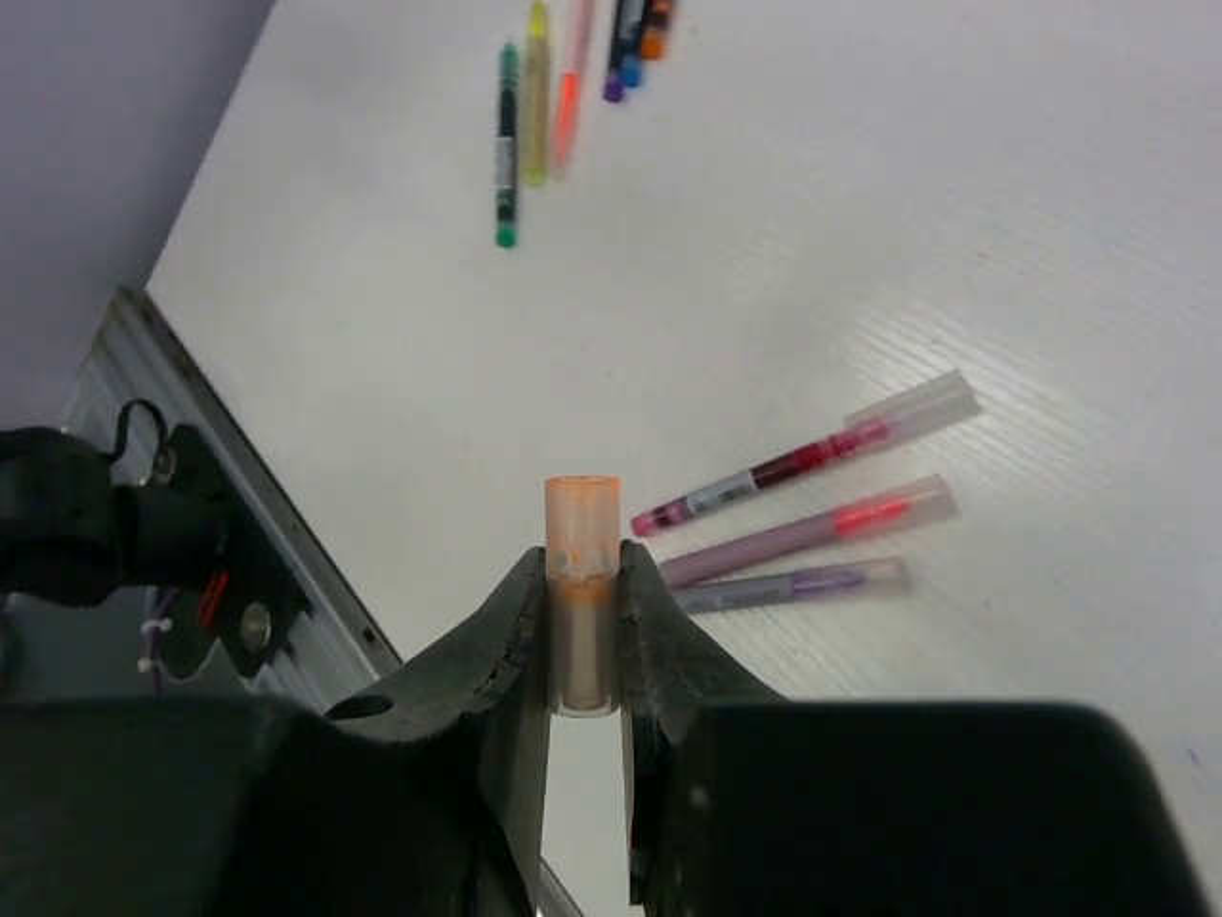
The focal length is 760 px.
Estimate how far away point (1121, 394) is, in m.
0.230
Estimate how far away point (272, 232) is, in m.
0.519
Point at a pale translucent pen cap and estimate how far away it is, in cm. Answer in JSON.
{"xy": [583, 505], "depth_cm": 11.9}
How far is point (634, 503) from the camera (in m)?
0.324
